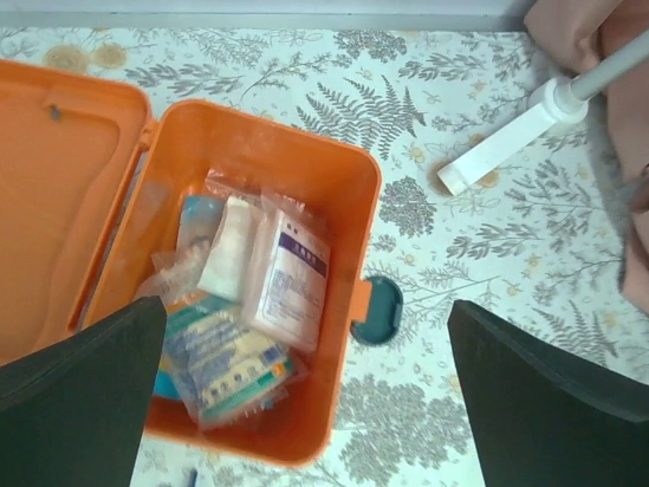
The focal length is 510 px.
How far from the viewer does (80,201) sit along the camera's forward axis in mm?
339

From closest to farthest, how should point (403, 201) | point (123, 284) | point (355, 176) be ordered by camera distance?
1. point (123, 284)
2. point (355, 176)
3. point (403, 201)

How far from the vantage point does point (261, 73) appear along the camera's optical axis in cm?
51.0

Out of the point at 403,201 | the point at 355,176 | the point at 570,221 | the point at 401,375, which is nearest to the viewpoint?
the point at 355,176

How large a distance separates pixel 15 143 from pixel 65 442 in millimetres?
332

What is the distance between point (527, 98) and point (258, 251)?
373mm

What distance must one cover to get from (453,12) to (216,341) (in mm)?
458

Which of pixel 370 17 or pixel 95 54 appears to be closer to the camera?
pixel 95 54

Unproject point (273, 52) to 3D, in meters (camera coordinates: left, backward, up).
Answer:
(0.053, -0.519, 0.196)

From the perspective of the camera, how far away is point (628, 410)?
0.230 ft

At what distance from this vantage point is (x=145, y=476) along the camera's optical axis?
15.08 inches

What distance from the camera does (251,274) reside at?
385 mm

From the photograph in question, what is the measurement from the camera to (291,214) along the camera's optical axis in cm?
42.7

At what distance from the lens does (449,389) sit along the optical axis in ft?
1.50

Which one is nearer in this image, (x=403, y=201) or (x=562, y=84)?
(x=403, y=201)

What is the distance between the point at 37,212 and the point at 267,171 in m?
0.17

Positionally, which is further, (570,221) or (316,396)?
(570,221)

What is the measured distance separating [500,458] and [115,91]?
1.111 ft

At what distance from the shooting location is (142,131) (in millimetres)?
332

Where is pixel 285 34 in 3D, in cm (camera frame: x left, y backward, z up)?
(4.1, -52.9, 21.8)

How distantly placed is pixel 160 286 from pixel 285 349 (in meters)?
0.11

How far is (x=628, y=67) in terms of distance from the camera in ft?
1.57

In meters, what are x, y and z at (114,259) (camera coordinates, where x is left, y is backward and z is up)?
(0.128, -0.307, -0.010)
